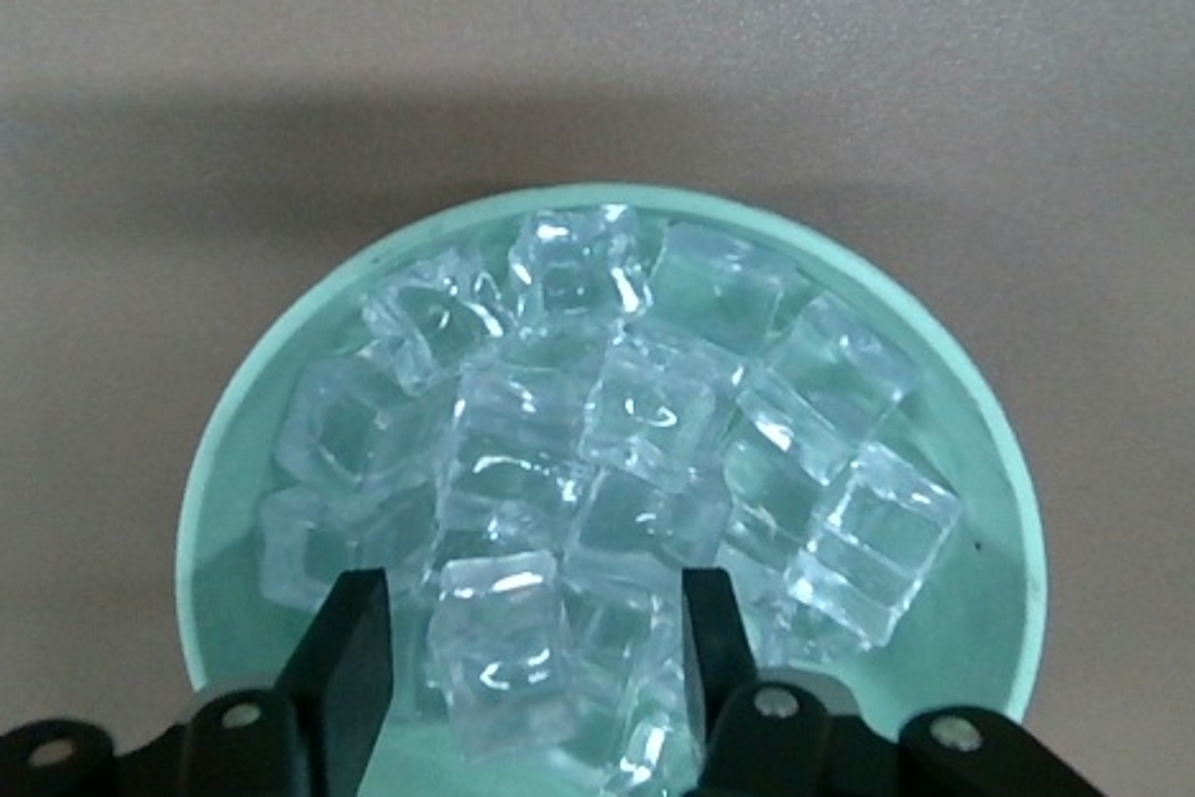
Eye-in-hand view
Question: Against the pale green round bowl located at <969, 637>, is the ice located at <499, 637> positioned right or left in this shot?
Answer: left

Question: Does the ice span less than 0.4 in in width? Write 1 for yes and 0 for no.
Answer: 0

